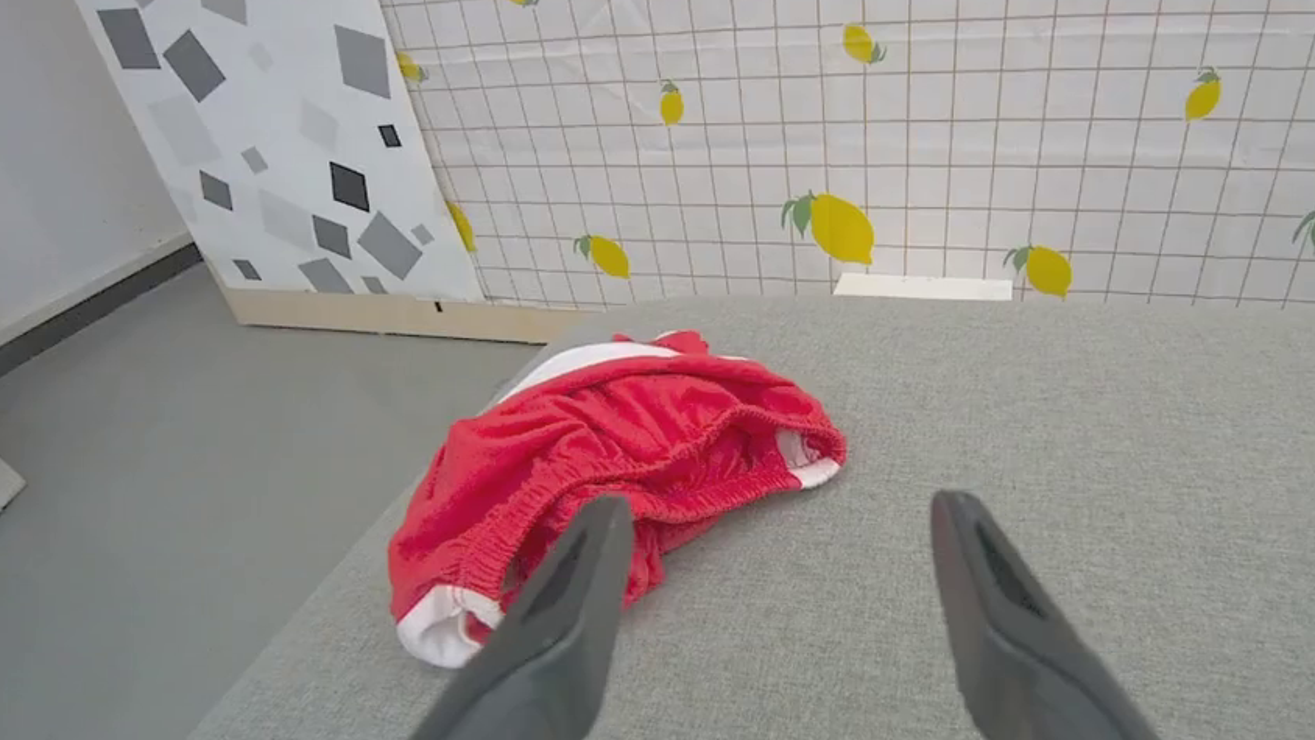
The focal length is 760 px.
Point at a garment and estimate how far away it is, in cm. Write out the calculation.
Position in the image: (655, 422)
Opposite edges: (392, 605), (767, 370)
Span in the image = √((767 - 392)² + (605 - 370)²) = 443 px
Actual span ≈ 18.4 cm
Distance = focal length × actual span / span in the image = 760 × 18.4 / 443 = 31.6 cm
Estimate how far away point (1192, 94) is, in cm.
78.4
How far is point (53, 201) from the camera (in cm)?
144.4
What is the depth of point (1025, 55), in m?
0.806
